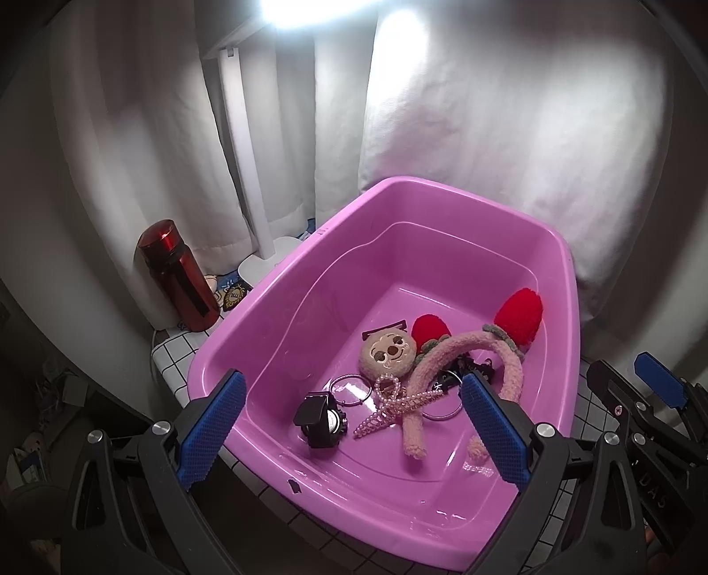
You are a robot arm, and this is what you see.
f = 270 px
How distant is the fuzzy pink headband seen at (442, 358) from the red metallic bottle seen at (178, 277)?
36.5 cm
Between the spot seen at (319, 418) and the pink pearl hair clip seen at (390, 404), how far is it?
10.9 cm
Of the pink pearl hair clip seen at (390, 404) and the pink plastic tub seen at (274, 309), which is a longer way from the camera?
The pink pearl hair clip
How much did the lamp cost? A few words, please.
Can't tell from the photo.
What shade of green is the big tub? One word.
Pink
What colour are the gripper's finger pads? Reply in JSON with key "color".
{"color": "blue"}
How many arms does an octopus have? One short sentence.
An octopus has eight arms.
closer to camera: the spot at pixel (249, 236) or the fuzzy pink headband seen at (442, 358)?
The fuzzy pink headband seen at (442, 358)
